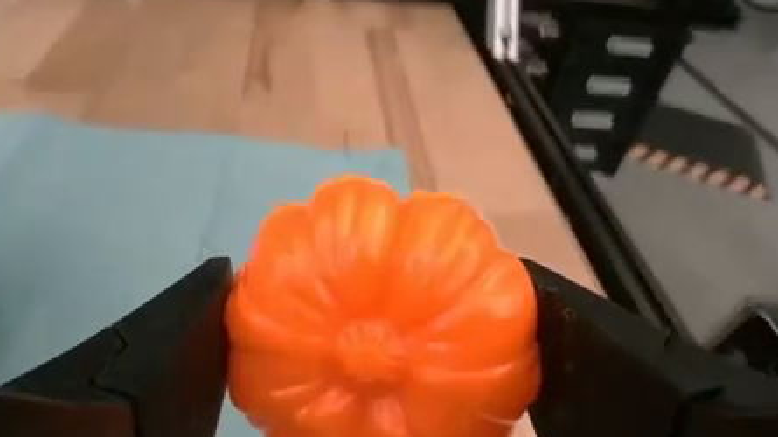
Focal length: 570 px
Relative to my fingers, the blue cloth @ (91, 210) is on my left.
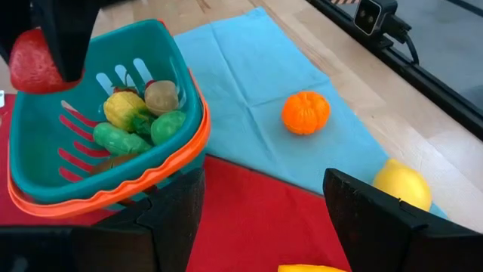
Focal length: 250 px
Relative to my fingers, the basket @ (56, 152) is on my left.
